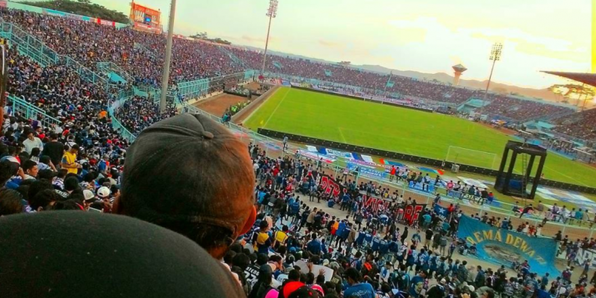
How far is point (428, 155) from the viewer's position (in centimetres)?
3402

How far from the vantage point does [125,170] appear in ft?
4.24

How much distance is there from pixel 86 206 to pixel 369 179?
62.8 feet

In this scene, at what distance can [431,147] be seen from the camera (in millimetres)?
37427

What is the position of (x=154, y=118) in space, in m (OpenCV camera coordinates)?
(-6.97, -1.50, 20.54)

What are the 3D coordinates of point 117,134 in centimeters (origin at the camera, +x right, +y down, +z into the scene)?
(-625, -51, 1460)

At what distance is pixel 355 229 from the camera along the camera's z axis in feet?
48.4

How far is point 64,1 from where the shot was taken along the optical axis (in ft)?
227

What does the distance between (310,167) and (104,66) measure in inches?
693

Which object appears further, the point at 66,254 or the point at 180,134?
the point at 180,134

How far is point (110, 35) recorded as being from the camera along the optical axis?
1691 inches

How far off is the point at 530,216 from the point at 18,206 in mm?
23373

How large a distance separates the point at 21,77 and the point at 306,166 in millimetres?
13046

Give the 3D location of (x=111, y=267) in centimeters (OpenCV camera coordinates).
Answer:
(-32, 20, 72)

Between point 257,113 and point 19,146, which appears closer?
point 19,146

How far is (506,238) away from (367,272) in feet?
26.8

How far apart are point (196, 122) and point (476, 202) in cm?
2405

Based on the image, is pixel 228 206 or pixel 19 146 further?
pixel 19 146

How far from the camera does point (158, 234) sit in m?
0.79

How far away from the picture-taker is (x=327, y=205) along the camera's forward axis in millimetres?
18546

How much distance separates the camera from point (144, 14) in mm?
71209

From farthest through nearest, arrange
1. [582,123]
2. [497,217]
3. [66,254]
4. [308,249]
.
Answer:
1. [582,123]
2. [497,217]
3. [308,249]
4. [66,254]

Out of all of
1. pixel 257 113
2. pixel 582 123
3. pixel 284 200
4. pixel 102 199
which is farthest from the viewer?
pixel 582 123
